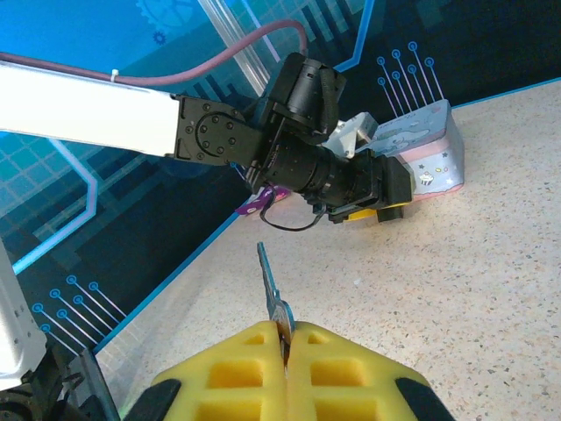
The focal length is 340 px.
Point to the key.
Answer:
[270,285]

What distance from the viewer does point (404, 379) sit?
6.2 cm

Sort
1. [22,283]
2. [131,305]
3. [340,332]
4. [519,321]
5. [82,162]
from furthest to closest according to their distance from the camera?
[131,305] → [82,162] → [22,283] → [340,332] → [519,321]

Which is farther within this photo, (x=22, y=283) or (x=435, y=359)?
(x=22, y=283)

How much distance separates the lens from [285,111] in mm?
321

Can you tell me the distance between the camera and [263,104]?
32.8 centimetres

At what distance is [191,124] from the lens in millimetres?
298

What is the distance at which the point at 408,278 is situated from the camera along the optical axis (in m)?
0.353

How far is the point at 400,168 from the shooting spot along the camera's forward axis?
0.396m

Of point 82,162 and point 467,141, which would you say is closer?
point 467,141

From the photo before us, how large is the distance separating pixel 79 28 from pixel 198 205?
444mm

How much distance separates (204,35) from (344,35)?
1.197ft

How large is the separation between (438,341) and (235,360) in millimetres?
259

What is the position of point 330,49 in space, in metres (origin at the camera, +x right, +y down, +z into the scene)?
(0.108, -0.368, 0.764)

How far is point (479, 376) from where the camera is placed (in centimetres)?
23.9

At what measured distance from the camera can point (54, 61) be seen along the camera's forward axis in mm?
673

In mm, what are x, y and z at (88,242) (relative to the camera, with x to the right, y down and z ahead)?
(-400, 59, 704)

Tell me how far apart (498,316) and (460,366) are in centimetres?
5.2
